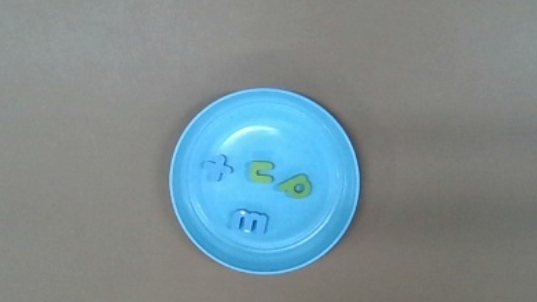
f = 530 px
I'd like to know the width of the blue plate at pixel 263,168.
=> 19.9 cm
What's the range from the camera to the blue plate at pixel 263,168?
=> 57.6 cm
